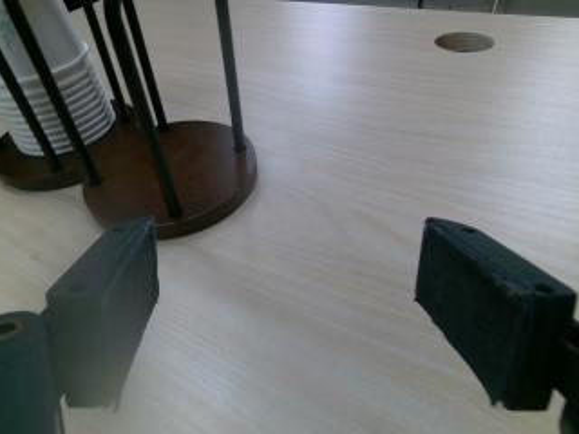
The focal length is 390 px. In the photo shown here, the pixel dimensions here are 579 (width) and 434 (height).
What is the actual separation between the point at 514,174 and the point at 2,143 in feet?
1.100

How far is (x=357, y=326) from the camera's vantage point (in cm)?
16.6

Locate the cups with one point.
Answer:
(84,96)

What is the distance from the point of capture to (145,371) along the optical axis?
154 millimetres

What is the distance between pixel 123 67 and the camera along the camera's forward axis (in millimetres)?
145

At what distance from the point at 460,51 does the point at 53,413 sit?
0.400 metres

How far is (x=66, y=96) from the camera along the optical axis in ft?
0.772

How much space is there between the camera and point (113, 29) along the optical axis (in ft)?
0.444

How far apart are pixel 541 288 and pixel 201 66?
36.6 cm

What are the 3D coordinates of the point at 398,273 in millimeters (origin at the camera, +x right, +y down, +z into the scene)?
(50, 26, 186)

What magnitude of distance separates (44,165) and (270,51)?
0.790ft

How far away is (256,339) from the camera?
0.163m

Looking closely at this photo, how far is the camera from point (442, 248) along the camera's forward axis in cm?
9.2

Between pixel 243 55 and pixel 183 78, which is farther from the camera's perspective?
pixel 243 55

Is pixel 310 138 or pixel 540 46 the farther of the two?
pixel 540 46

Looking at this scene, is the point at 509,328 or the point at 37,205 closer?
the point at 509,328

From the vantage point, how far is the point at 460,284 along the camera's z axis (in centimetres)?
8.6

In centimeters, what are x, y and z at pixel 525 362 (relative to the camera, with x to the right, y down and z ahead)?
(4.0, 2.5, 7.1)
